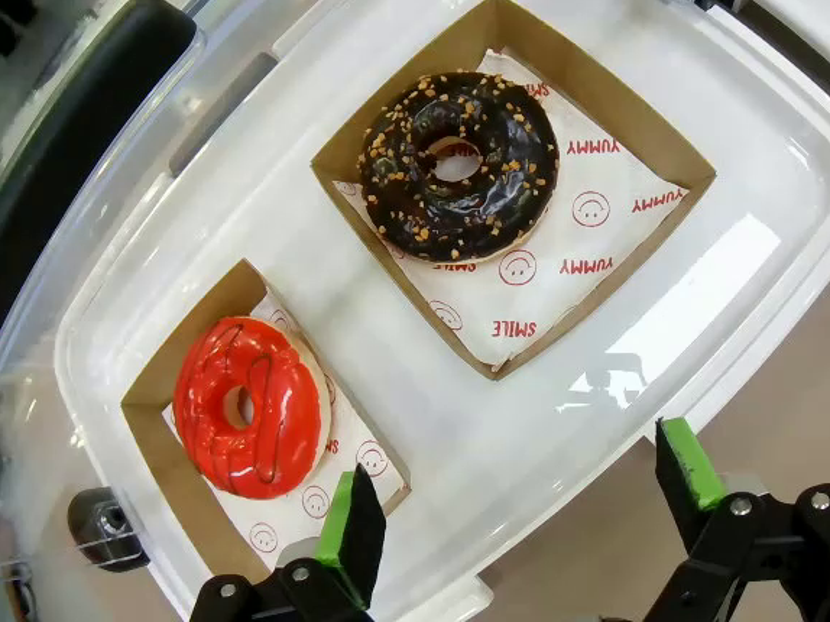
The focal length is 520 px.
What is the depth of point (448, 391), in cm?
24.0
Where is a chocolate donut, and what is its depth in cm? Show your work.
Location: (470, 217)
Opposite edges: (361, 177), (557, 155)
Size in pixels = √((557 - 361)² + (177 - 155)²) = 197 px
Real size ≈ 8.8 cm
Distance from the camera = focal length · real size / size in pixels = 520 · 8.8 / 197 = 23.2 cm
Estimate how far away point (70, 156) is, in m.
0.072
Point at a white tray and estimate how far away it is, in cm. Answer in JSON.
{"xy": [496, 454], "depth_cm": 23.1}
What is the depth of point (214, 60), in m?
0.279
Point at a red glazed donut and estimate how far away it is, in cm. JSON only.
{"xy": [262, 459], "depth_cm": 22.9}
